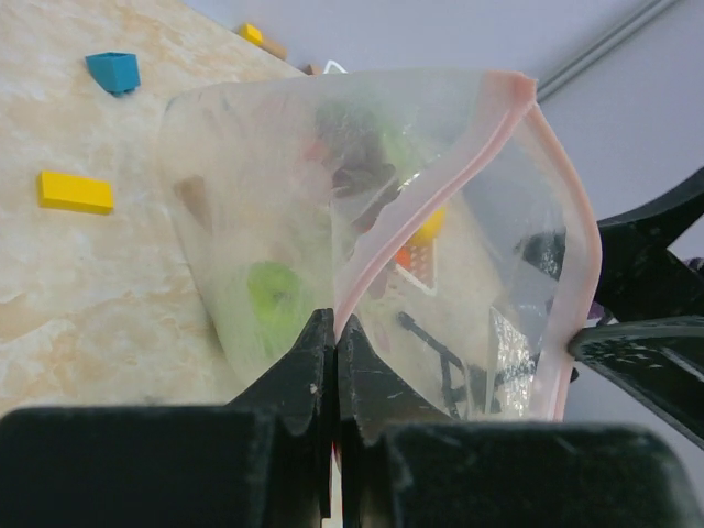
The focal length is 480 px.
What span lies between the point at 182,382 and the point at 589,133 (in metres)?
0.844

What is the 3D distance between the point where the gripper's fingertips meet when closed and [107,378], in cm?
23.5

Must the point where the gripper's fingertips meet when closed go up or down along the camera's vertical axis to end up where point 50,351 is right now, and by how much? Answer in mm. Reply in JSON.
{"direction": "down", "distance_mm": 37}

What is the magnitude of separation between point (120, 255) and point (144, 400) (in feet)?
0.380

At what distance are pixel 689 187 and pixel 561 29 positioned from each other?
0.688 meters

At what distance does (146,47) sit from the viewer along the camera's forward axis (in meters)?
0.508

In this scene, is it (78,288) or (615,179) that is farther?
(615,179)

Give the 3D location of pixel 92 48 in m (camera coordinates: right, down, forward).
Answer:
(-0.253, -0.210, 0.451)

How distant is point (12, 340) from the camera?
0.929 ft

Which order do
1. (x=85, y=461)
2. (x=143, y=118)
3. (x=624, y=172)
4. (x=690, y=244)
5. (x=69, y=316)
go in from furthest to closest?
(x=624, y=172)
(x=690, y=244)
(x=143, y=118)
(x=69, y=316)
(x=85, y=461)

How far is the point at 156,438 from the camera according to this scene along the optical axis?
0.032m

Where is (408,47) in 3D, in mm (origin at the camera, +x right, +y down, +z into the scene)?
(94, -362, 797)

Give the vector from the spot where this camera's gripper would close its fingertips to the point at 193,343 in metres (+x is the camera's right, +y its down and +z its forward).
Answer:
(-0.121, 0.044, 0.223)

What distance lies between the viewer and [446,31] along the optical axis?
2.574 feet

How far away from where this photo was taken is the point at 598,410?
799 millimetres

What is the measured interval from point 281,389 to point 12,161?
36.0cm

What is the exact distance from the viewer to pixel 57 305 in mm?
312

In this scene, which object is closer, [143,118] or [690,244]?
[143,118]

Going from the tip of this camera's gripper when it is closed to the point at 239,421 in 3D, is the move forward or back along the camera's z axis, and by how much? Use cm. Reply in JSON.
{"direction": "back", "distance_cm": 11.5}

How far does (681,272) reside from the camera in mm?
274

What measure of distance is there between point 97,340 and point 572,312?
0.966ft

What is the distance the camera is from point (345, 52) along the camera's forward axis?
0.775 meters

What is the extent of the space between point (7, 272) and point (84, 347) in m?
0.069

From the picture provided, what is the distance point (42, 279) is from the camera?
0.312 meters

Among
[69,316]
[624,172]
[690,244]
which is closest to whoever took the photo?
[69,316]

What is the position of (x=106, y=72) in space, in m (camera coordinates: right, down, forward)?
(-0.226, -0.177, 0.426)

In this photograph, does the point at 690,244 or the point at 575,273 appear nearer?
the point at 575,273
